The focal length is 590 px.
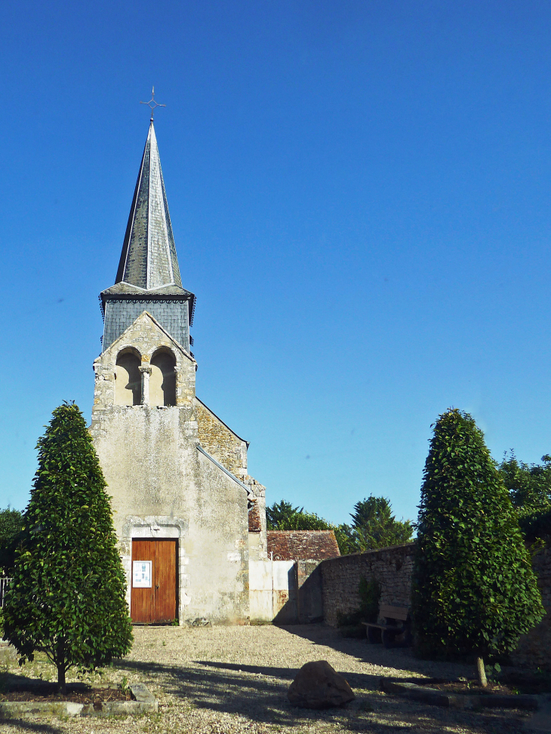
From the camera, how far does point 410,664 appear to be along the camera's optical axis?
9305 millimetres

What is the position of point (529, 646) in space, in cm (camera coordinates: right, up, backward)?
(358, -394, -830)

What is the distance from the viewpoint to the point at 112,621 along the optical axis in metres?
6.77

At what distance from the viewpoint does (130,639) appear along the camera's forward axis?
6918mm

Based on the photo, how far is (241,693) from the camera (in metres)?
7.36

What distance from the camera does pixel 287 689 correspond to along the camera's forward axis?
24.7ft

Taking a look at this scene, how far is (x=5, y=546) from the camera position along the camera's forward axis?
7.64 m

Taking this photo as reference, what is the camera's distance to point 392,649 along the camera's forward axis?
11000mm

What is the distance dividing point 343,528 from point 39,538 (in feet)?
191

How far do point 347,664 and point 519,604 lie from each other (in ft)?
11.3

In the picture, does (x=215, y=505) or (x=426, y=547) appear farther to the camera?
(x=215, y=505)

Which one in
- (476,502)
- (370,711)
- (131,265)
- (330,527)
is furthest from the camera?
(330,527)

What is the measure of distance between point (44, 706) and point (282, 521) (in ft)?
137

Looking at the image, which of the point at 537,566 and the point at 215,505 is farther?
the point at 215,505

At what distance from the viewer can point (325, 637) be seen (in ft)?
44.0

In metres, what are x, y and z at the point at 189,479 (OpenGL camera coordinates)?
(-2.33, -3.06, -16.03)

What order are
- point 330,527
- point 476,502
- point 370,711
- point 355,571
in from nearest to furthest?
point 370,711, point 476,502, point 355,571, point 330,527

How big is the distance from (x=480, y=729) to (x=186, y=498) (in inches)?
435

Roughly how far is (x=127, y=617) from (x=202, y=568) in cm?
875

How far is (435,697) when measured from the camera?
6.72 meters

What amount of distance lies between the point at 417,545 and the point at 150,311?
44.3 feet

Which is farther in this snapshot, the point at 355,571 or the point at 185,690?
the point at 355,571

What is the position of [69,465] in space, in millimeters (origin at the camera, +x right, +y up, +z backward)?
(-2586, -1239, -7375)
